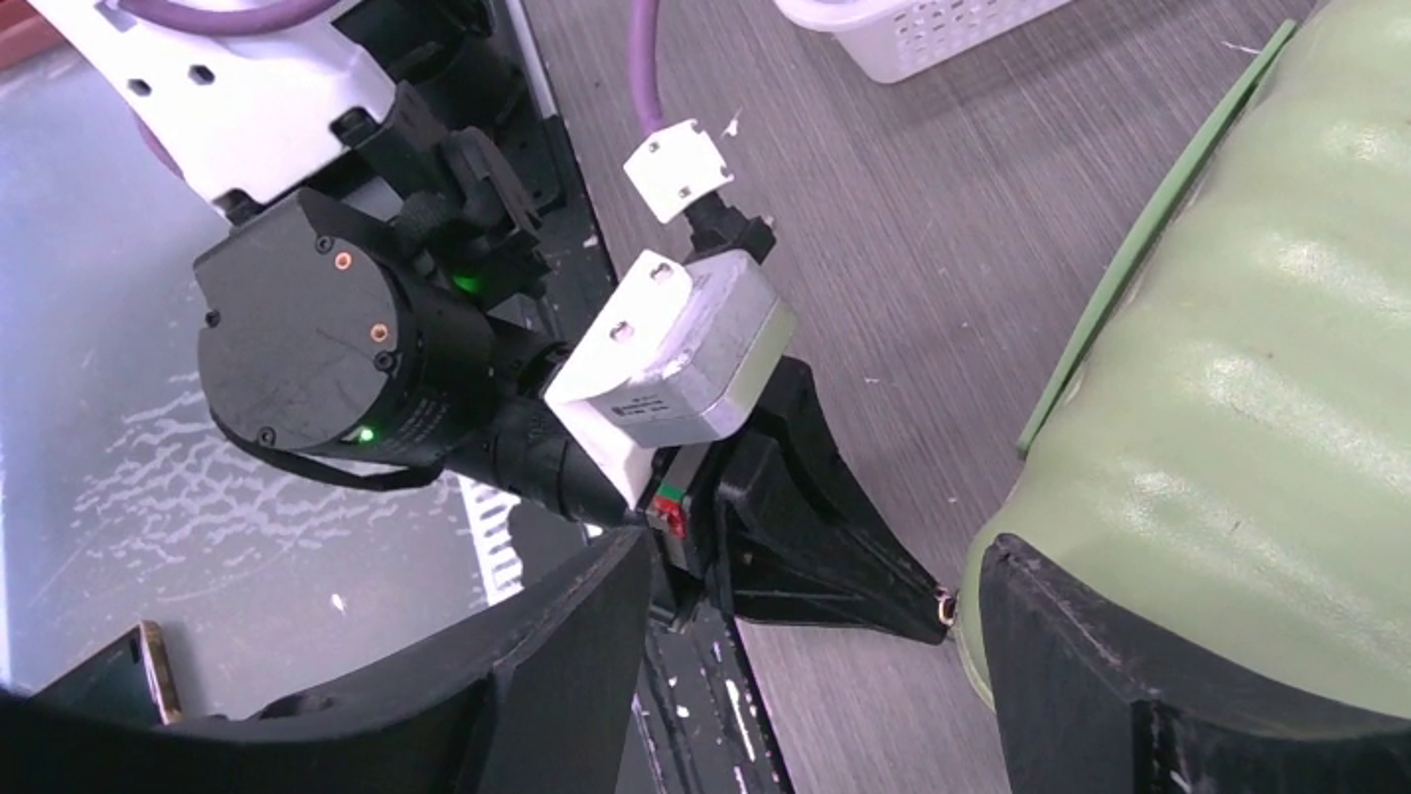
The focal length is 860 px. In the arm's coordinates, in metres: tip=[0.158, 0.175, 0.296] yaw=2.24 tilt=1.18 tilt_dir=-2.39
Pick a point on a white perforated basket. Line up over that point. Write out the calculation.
White perforated basket: pixel (908, 12)
Where the gripper would land: (909, 631)
Gap right in the picture ≈ 0.006 m
Gap up in the picture ≈ 0.300 m
Picture right, in the arm's axes = (cos(yaw), sin(yaw)) = (cos(2.24), sin(2.24)) = (-0.620, 0.784)
Picture up, in the arm's axes = (-sin(yaw), cos(yaw)) = (-0.784, -0.620)
Move = gap right · picture right + gap up · picture up = 0.006 · (-0.620, 0.784) + 0.300 · (-0.784, -0.620) = (-0.239, -0.181) m
New position = tip + move = (0.158, 0.175) + (-0.239, -0.181) = (-0.081, -0.006) m
Length of the move = √((-0.239)² + (-0.181)²) = 0.300 m
Lined up before moving (within 0.02 m)? 0.300 ≥ 0.02, so no
